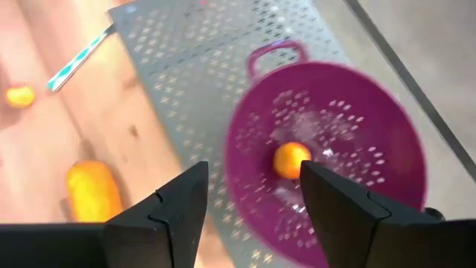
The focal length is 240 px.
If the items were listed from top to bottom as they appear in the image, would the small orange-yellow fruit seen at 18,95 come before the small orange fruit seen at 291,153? Yes
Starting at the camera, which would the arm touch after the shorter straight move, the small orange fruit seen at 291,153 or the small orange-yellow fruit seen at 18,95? The small orange fruit
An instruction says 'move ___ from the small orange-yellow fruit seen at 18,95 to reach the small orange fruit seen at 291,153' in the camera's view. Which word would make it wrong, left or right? Left
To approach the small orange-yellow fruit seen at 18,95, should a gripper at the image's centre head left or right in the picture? Left
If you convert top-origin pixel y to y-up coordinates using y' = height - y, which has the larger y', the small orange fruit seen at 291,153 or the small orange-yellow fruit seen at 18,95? The small orange-yellow fruit
